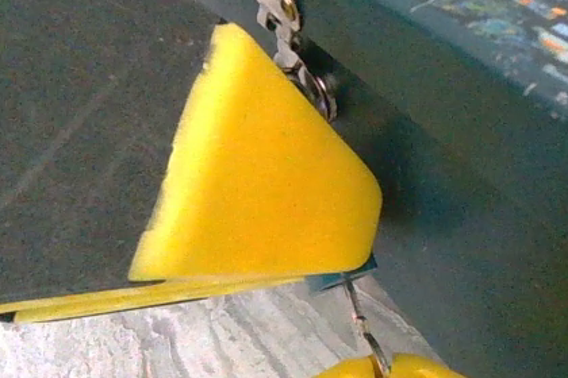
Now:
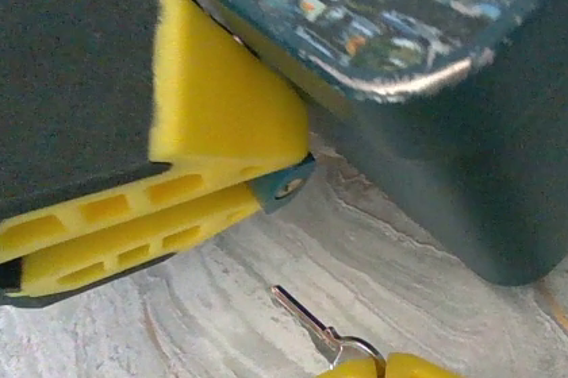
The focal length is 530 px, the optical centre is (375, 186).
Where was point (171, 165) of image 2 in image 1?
moved
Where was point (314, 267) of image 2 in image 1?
[321, 348]
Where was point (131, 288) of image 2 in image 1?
[133, 341]
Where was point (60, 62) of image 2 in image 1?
moved
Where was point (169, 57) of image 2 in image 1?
moved
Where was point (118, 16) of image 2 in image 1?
moved
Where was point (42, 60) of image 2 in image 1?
moved
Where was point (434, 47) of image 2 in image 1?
moved
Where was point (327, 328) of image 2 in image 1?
out of view
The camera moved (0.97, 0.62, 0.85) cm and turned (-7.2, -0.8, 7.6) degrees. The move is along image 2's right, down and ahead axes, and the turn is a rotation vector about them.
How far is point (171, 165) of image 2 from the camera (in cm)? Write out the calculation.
In image 1: it moved, so can't triangulate
Depth ≈ 8.8 cm
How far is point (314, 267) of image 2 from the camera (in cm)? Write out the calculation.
In image 1: (321, 348)
Lens distortion: small
With the camera's turn undone = (321, 348) rotated by (7.2, 0.8, -7.6) degrees = (347, 283)
Disparity in x = 347 − 314 = 33 px
Pixels from centre = 347 − 375 = -28 px
Depth = (focal length × move right − pixels from centre × move ahead) ÷ disparity = (530 × 0.97 − (-28) × 0.85) ÷ 33 = (514.1 − (-23.8)) ÷ 33 = 537.9 ÷ 33 = 16.3 cm
